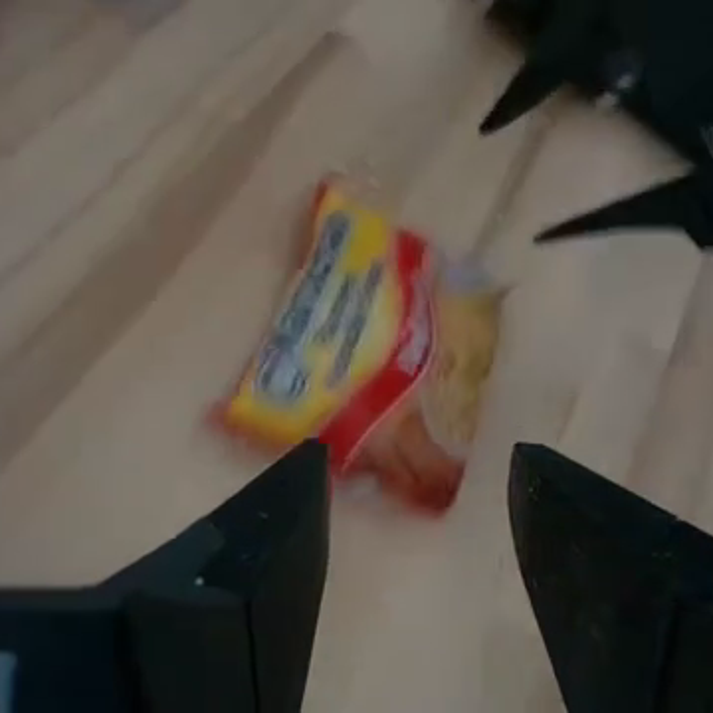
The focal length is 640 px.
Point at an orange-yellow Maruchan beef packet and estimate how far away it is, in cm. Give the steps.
Position in the image: (369, 367)
Edges: (282, 307), (481, 396)
Size in pixels = sqrt((481 - 282)^2 + (396 - 307)^2) = 218 px
Actual size ≈ 10.2 cm
Depth = focal length * actual size / size in pixels = 640 * 10.2 / 218 = 29.9 cm
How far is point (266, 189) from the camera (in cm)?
31.5
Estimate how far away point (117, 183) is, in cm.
28.8
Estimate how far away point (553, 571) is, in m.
0.087
